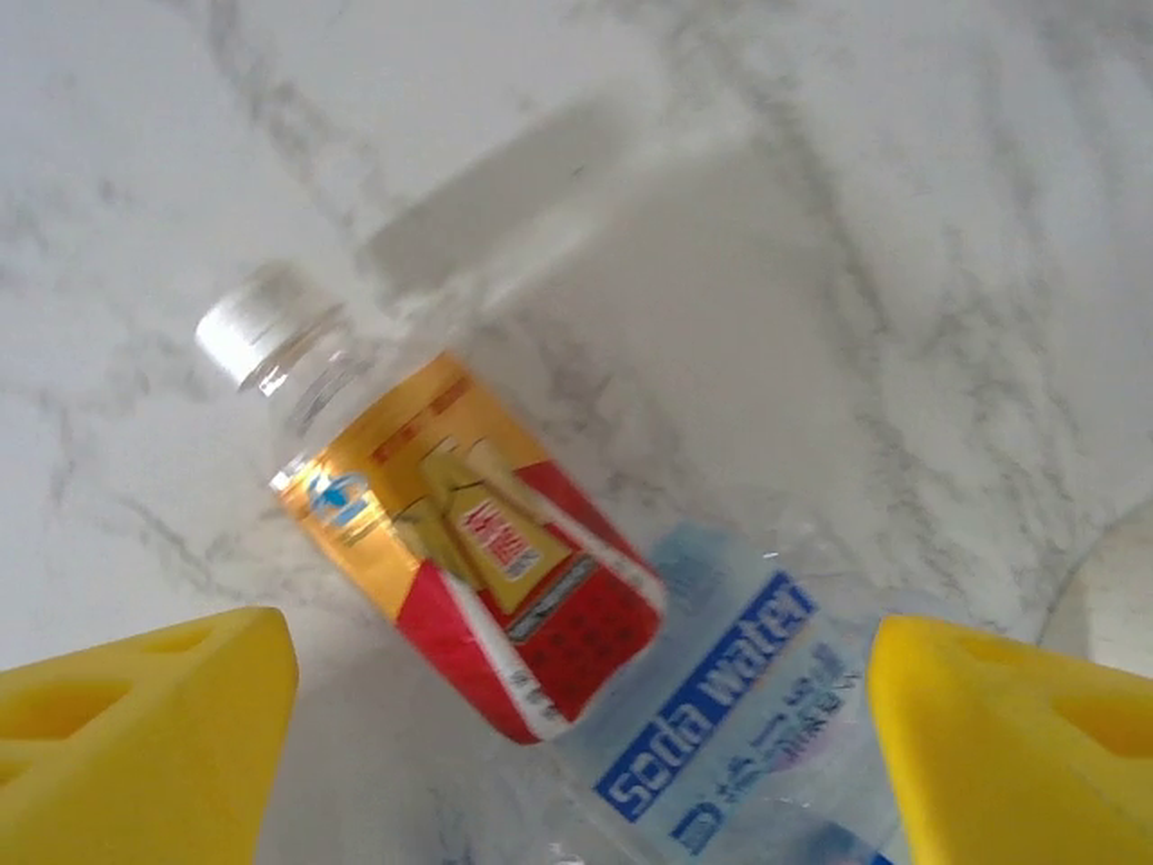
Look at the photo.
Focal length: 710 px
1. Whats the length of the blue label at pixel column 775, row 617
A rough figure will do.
About 75 mm
